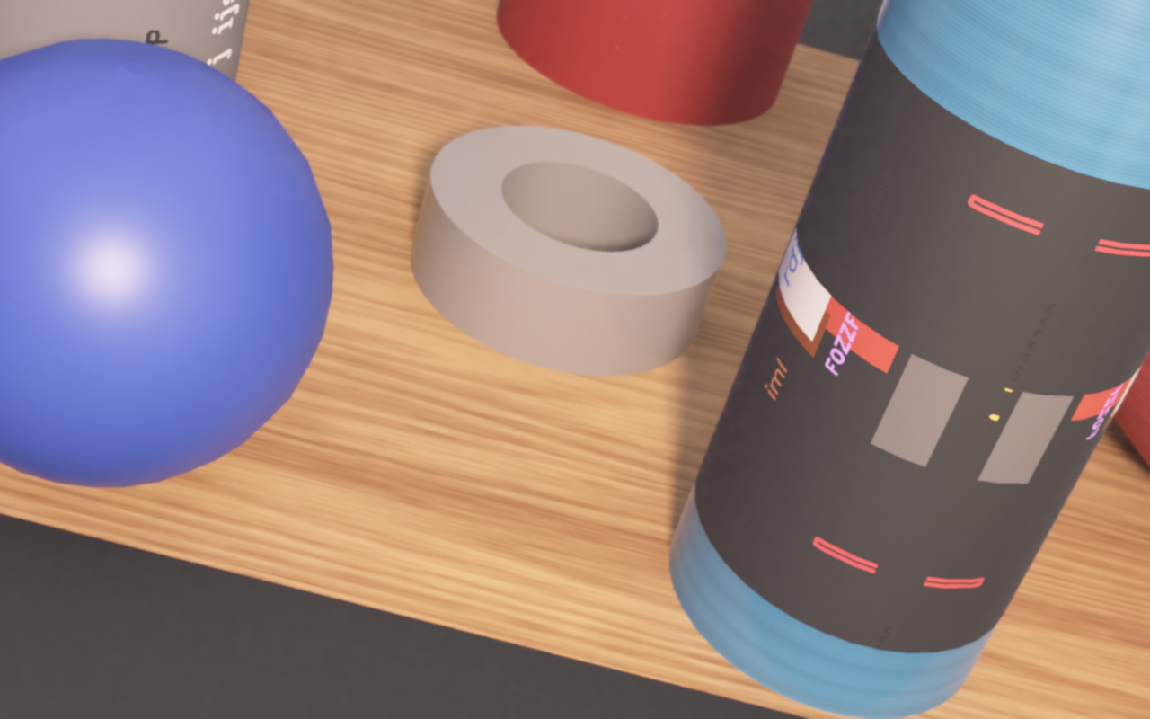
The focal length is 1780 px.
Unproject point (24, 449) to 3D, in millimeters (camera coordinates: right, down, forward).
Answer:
(-77, 13, 250)

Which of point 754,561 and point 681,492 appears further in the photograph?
point 681,492

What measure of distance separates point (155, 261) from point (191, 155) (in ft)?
0.053

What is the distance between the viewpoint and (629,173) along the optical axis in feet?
1.198

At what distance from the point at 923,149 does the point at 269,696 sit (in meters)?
0.118

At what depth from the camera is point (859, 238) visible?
0.245 m

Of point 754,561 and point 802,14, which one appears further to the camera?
point 802,14

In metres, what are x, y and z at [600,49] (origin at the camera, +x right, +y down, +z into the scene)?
(0.006, -0.074, 0.424)

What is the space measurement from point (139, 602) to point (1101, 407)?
14.2 centimetres

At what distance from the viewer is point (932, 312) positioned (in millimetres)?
240

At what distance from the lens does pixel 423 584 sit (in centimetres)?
27.9

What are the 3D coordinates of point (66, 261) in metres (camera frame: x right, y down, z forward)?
(-0.067, -0.013, 0.234)

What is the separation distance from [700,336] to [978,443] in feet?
0.378

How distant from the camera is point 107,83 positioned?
245mm

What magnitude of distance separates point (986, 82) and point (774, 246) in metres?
0.173

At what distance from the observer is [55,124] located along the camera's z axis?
9.41 inches

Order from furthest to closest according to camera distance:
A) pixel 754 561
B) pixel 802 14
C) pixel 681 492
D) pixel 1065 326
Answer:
pixel 802 14 → pixel 681 492 → pixel 754 561 → pixel 1065 326

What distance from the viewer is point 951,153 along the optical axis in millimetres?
231

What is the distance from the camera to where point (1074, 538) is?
336mm

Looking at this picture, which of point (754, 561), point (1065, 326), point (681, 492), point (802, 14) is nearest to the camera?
point (1065, 326)

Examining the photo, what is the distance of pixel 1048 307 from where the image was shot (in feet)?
0.774

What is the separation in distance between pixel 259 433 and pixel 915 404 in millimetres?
112
